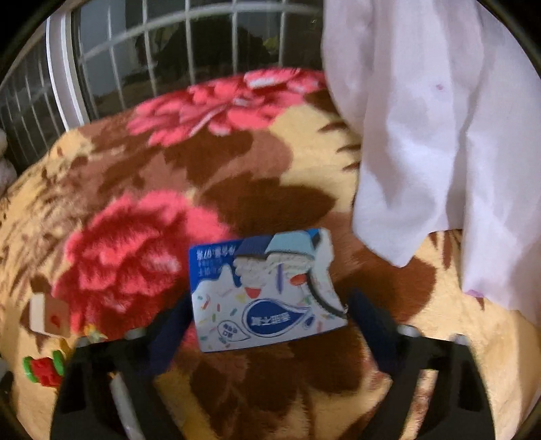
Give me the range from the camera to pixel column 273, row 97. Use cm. 29.0 cm or so.
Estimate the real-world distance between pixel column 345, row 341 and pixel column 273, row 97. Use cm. Somewhere around 34.5 cm.
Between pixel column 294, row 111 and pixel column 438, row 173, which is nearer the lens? Pixel column 438, row 173 is closest.
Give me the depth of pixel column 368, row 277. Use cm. Maybe 14.5 cm.
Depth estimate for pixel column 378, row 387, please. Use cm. It's 9.8 cm away.
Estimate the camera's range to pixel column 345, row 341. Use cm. Looks like 11.9 cm.
